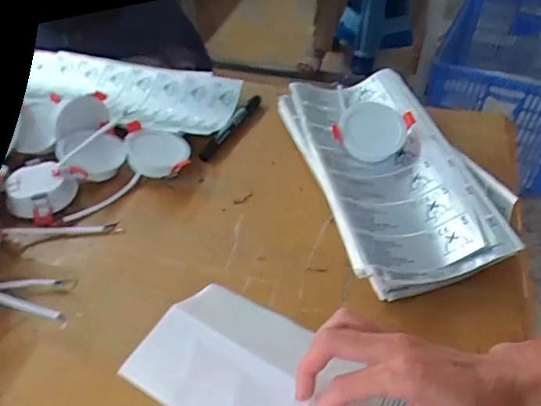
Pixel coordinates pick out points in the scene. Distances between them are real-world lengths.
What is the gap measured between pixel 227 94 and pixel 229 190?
174mm

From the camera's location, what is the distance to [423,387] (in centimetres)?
27.7

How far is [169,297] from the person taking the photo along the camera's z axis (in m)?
0.433

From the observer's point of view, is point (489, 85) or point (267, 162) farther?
point (489, 85)

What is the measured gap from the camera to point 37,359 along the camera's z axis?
0.388m

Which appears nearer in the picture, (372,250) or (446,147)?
(372,250)

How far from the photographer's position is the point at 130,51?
125.8 cm

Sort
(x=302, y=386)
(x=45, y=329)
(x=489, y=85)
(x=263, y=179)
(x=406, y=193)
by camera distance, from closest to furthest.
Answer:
(x=302, y=386) → (x=45, y=329) → (x=406, y=193) → (x=263, y=179) → (x=489, y=85)

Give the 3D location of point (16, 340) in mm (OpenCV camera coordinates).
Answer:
(-220, 120, 400)

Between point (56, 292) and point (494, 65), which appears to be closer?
point (56, 292)

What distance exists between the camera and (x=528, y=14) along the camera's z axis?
187.0 centimetres

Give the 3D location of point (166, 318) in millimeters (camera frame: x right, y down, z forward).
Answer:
(-83, 93, 368)

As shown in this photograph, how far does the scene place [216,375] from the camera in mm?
337

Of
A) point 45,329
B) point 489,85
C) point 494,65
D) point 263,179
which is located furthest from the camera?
point 494,65

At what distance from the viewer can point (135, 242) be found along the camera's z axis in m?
0.476

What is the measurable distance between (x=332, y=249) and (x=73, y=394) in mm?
260

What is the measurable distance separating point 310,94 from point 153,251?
0.288 meters

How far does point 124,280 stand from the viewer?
44.4 centimetres

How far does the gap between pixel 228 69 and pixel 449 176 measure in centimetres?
168.0

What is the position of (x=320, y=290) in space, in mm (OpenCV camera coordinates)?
(47, 82, 428)

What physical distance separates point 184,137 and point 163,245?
5.97 inches

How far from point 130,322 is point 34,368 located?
0.270ft

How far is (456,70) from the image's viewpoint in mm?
1696
